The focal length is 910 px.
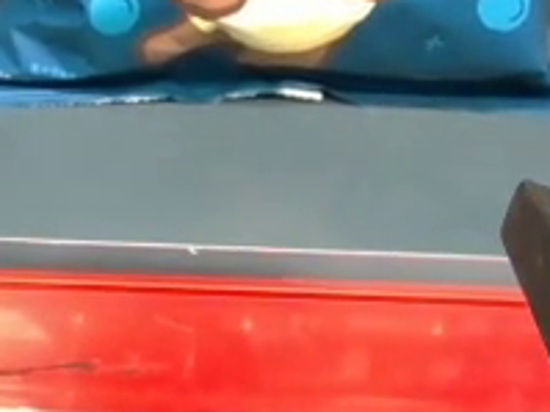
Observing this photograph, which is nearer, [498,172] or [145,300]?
[145,300]

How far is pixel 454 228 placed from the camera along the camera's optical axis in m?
0.26

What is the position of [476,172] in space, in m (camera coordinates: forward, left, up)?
(0.280, -0.057, 0.010)

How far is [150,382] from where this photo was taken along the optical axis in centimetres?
23.4

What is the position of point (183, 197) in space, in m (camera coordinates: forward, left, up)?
(0.253, 0.026, 0.002)

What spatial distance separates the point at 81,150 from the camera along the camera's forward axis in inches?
10.41

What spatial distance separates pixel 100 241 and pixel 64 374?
3.6 centimetres

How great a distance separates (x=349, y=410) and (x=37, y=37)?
14.2 cm

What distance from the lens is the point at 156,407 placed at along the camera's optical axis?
0.24m

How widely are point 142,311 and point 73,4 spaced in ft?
0.31

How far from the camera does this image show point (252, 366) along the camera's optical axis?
237mm

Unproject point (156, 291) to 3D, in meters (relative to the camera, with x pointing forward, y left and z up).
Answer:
(0.227, 0.031, -0.022)

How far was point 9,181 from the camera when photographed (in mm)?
248

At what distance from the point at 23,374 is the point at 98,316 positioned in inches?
1.02

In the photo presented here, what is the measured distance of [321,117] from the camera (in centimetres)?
29.4

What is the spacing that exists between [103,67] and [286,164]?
0.06 metres

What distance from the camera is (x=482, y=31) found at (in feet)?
0.94

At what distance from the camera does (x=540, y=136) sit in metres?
0.30

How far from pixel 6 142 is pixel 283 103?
0.09 metres
